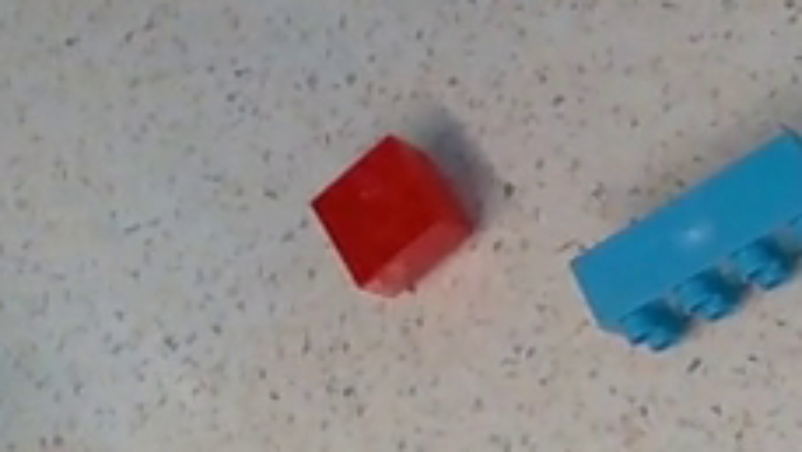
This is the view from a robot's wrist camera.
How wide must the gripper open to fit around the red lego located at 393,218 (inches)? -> 1.4
